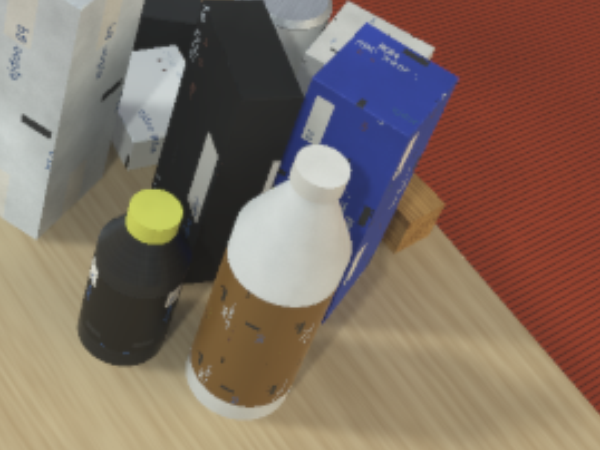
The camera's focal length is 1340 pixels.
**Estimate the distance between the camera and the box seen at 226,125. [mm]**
approximately 777mm

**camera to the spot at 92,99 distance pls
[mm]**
approximately 817mm

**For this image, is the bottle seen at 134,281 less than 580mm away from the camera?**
no

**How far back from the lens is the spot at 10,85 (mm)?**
approximately 792mm

